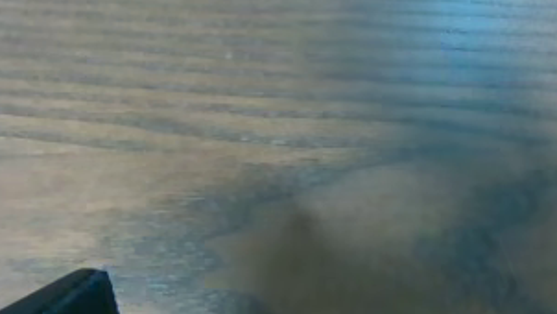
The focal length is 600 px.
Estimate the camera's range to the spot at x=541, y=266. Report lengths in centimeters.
Looks like 17.6 cm.

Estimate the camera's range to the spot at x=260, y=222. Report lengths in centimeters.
Looks like 19.3 cm.

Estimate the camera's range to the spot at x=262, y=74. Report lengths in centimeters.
Looks like 21.0 cm.

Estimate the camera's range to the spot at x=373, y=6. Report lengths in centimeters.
Looks like 21.4 cm.

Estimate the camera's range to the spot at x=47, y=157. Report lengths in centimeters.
Looks like 21.0 cm.

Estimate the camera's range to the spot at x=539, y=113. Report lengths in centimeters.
Looks like 19.2 cm.

